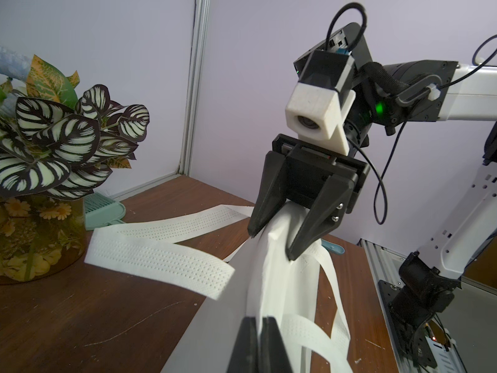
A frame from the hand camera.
- How far does the arm still need to advance before the fingertips are even with the amber vase at (22, 235)?
(A) 0.179 m
(B) 0.651 m
(C) 0.341 m
(D) 0.093 m
- A
- so is the amber vase at (22, 235) left of the tool tip or what
(A) No
(B) Yes
- B
